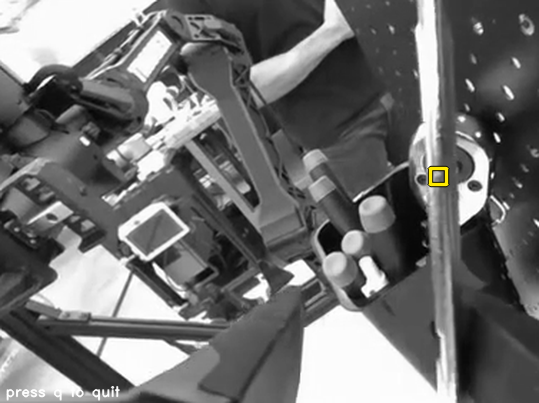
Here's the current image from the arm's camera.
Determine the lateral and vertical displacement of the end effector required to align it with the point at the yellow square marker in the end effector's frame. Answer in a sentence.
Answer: 0.9 centimetres to the right and 3.2 centimetres up should do it.
